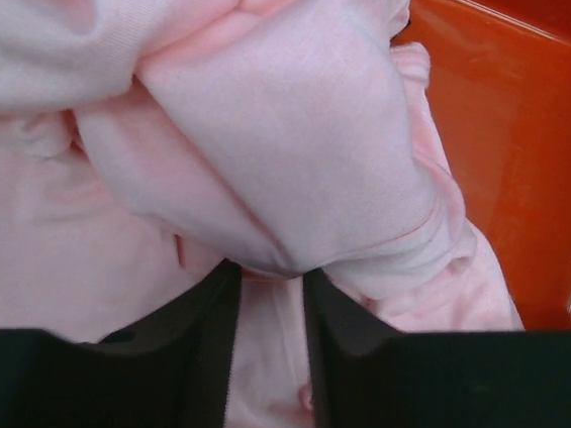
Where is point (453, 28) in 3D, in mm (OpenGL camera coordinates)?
(74, 82, -172)

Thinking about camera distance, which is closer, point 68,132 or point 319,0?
point 319,0

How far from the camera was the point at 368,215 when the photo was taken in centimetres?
11.1

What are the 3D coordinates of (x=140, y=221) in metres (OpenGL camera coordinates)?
(-0.053, -0.003, -0.144)

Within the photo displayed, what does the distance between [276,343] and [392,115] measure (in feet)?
0.327

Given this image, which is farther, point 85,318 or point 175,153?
point 85,318

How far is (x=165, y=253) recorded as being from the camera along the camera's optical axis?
14.8 centimetres

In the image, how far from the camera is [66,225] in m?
0.139

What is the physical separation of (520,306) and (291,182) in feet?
0.487

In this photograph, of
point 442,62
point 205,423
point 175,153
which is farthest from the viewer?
point 442,62

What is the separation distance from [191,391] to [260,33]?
0.258ft

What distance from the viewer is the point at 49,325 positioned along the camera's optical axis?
14.2 cm

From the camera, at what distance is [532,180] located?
18.5cm

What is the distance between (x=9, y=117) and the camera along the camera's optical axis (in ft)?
0.341

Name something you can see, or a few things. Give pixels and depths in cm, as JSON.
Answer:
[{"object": "pink t-shirt", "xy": [293, 158], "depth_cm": 10.2}]

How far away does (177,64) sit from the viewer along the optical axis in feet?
0.305

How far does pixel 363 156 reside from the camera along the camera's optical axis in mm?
104

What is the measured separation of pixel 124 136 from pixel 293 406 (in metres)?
0.120
